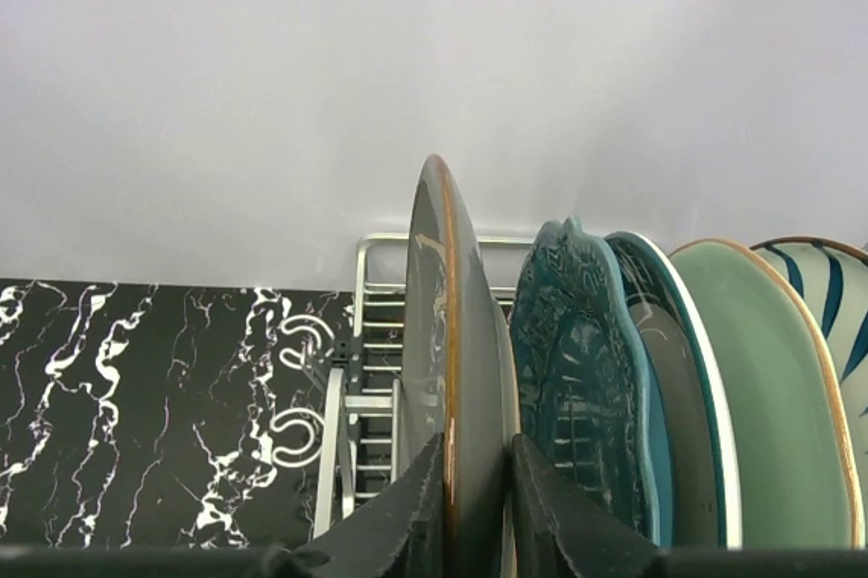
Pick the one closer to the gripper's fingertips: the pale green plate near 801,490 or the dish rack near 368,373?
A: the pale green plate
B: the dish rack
A: the pale green plate
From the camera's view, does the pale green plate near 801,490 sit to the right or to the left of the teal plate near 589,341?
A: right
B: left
A: right
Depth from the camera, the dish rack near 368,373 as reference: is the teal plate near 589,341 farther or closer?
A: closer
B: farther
A: closer
